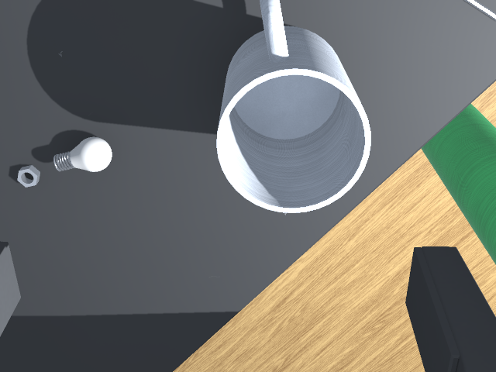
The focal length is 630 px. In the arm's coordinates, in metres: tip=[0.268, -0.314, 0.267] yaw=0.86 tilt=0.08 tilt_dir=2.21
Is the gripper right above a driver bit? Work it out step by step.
Driver bit: pixel (484, 10)
Going straight down, the gripper lands at: (242, 8)
Gap right in the image ≈ 0.150 m
Gap up in the image ≈ 0.001 m
Image right, in the arm's axes = (cos(yaw), sin(yaw)) = (cos(0.86), sin(0.86)) = (0.652, 0.758)
Image up, in the arm's axes = (-sin(yaw), cos(yaw)) = (-0.758, 0.652)
Move = gap right · image right + gap up · image up = 0.150 · (0.652, 0.758) + 0.001 · (-0.758, 0.652) = (0.097, 0.114) m
New position = tip + move = (0.268, -0.314) + (0.097, 0.114) = (0.365, -0.200) m
Distance to move = √(0.097² + 0.114²) = 0.150 m
Lined up (within 0.02 m)? 0.150 ≥ 0.02, so no
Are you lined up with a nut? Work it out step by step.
Nut: pixel (26, 180)
Going straight down, the gripper lands at: (242, 8)
Gap right in the image ≈ -0.151 m
Gap up in the image ≈ -0.118 m
Image right, in the arm's axes = (cos(yaw), sin(yaw)) = (cos(0.86), sin(0.86)) = (0.652, 0.758)
Image up, in the arm's axes = (-sin(yaw), cos(yaw)) = (-0.758, 0.652)
Move = gap right · image right + gap up · image up = -0.151 · (0.652, 0.758) + (-0.118) · (-0.758, 0.652) = (-0.009, -0.191) m
New position = tip + move = (0.268, -0.314) + (-0.009, -0.191) = (0.259, -0.505) m
Distance to move = √((-0.009)² + (-0.191)²) = 0.191 m
Lined up (within 0.02 m)? 0.191 ≥ 0.02, so no
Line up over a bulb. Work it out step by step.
Bulb: pixel (85, 156)
Going straight down, the gripper lands at: (242, 8)
Gap right in the image ≈ -0.102 m
Gap up in the image ≈ -0.092 m
Image right, in the arm's axes = (cos(yaw), sin(yaw)) = (cos(0.86), sin(0.86)) = (0.652, 0.758)
Image up, in the arm's axes = (-sin(yaw), cos(yaw)) = (-0.758, 0.652)
Move = gap right · image right + gap up · image up = -0.102 · (0.652, 0.758) + (-0.092) · (-0.758, 0.652) = (0.003, -0.137) m
New position = tip + move = (0.268, -0.314) + (0.003, -0.137) = (0.271, -0.451) m
Distance to move = √(0.003² + (-0.137)²) = 0.137 m
Lined up before the move (within 0.02 m)? 0.137 ≥ 0.02, so no
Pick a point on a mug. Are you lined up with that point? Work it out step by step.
Mug: pixel (291, 120)
Going straight down, the gripper lands at: (242, 8)
Gap right in the image ≈ 0.032 m
Gap up in the image ≈ -0.073 m
Image right, in the arm's axes = (cos(yaw), sin(yaw)) = (cos(0.86), sin(0.86)) = (0.652, 0.758)
Image up, in the arm's axes = (-sin(yaw), cos(yaw)) = (-0.758, 0.652)
Move = gap right · image right + gap up · image up = 0.032 · (0.652, 0.758) + (-0.073) · (-0.758, 0.652) = (0.076, -0.023) m
New position = tip + move = (0.268, -0.314) + (0.076, -0.023) = (0.344, -0.337) m
Distance to move = √(0.076² + (-0.023)²) = 0.079 m
Lined up (within 0.02 m)? 0.079 ≥ 0.02, so no
